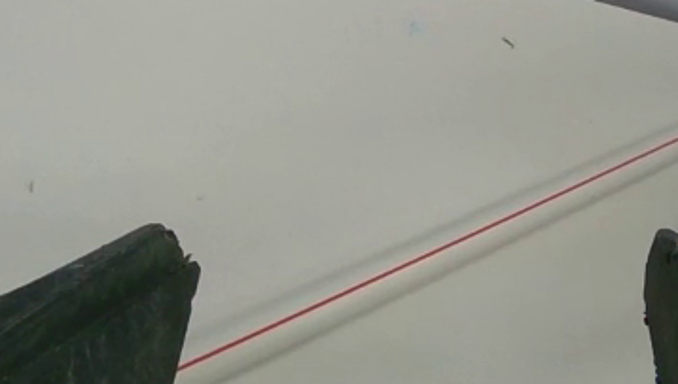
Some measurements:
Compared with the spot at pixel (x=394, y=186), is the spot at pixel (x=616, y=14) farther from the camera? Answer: yes
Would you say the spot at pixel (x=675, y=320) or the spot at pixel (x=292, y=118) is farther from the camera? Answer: the spot at pixel (x=292, y=118)
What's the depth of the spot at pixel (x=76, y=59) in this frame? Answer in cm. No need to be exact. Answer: about 52 centimetres
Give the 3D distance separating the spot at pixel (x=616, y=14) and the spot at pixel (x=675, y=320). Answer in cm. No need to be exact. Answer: about 65 centimetres
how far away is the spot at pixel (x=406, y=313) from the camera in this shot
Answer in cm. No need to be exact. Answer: about 52 centimetres
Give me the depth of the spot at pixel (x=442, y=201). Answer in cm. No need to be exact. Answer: about 56 centimetres
